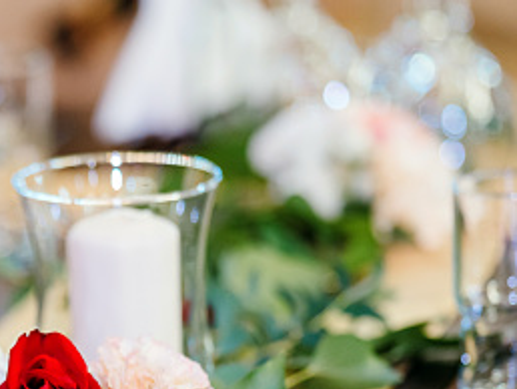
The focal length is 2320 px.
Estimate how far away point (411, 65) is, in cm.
216.9
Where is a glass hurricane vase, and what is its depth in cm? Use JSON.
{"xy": [127, 237], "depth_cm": 133.0}
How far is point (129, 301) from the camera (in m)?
1.337
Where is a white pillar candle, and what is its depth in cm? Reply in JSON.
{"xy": [123, 279], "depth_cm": 133.3}
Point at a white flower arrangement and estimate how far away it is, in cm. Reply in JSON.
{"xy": [359, 165], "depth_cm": 183.9}
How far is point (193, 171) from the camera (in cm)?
138.1
